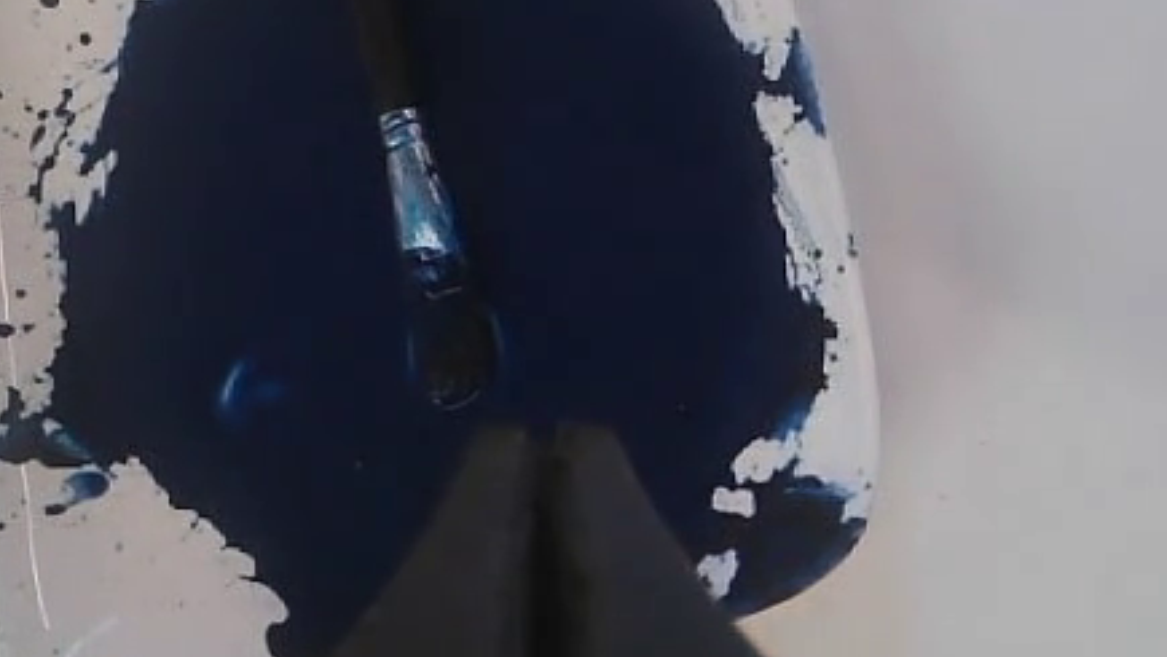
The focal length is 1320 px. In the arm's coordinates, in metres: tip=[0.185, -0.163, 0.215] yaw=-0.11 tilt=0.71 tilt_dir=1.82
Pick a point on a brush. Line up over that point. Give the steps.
Brush: pixel (452, 331)
Where the gripper would land: (778, 559)
Offset right in the image ≈ -0.080 m
Offset up in the image ≈ 0.057 m
Image right, in the arm's axes = (cos(yaw), sin(yaw)) = (cos(-0.11), sin(-0.11)) = (0.994, -0.110)
Image up, in the arm's axes = (-sin(yaw), cos(yaw)) = (0.110, 0.994)
Move = offset right * image right + offset up * image up = -0.080 * (0.994, -0.110) + 0.057 * (0.110, 0.994) = (-0.073, 0.065) m
Goal = tip + move = (0.185, -0.163) + (-0.073, 0.065) = (0.112, -0.098) m
Distance to move = sqrt((-0.073)^2 + 0.065^2) = 0.098 m
Lined up already (within 0.02 m)? 0.098 >= 0.02, so no
